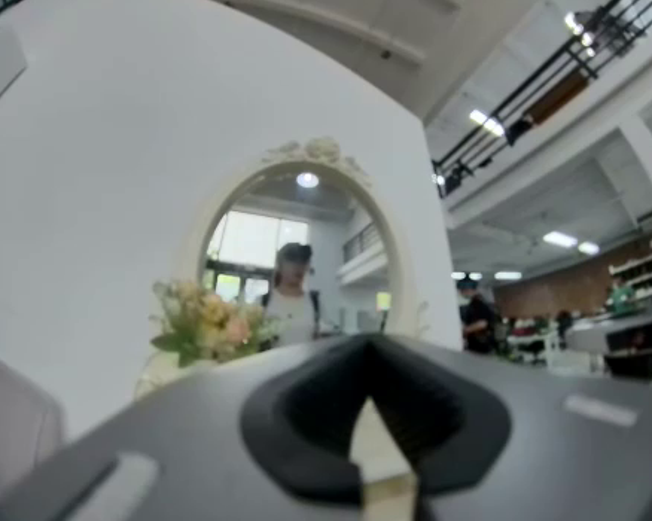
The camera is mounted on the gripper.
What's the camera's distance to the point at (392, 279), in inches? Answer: 22.3 in
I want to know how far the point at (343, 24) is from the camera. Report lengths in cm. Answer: 275.2 cm
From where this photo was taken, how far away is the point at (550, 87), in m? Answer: 1.494 m
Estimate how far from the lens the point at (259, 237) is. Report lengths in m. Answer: 0.534 m
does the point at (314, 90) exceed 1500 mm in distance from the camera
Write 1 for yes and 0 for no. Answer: 0
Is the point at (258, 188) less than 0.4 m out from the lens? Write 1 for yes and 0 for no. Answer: 0
